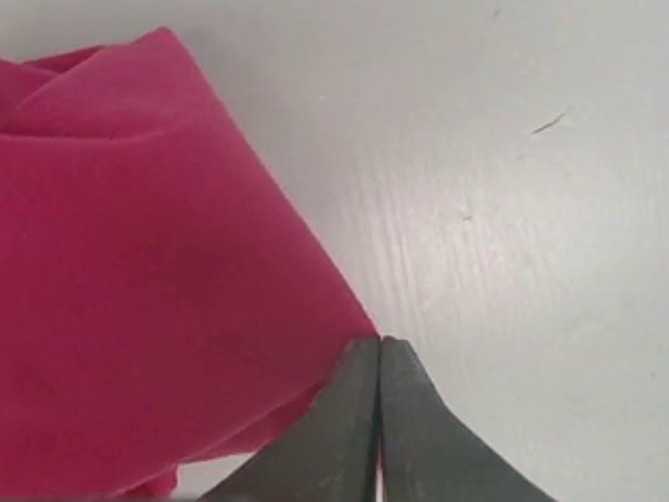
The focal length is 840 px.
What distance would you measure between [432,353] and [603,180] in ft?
0.309

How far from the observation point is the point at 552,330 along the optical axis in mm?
321

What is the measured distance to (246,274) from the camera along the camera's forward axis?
174mm

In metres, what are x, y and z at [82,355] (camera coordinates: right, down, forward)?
(-0.053, 0.022, 0.181)

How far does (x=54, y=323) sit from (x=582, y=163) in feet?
0.693

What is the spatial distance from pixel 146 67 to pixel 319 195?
0.360 feet

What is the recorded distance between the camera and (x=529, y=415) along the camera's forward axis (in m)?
0.323

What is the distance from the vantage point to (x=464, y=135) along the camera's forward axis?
1.031 feet

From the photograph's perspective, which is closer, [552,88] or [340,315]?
[340,315]

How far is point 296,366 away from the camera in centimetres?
16.8

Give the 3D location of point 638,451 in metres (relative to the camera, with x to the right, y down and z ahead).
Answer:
(0.122, 0.081, 0.326)

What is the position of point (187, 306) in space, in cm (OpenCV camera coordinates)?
(-3.1, 1.2, 17.7)

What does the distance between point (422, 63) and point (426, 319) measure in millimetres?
97

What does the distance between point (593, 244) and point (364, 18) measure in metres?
0.123

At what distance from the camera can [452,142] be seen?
0.314 metres

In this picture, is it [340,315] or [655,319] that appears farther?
[655,319]

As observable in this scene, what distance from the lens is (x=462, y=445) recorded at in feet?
0.313

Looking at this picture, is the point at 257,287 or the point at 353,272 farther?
the point at 353,272

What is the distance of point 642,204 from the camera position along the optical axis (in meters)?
0.318

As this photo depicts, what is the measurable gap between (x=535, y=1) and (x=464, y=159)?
6.5cm

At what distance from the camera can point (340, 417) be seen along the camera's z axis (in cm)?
10.4
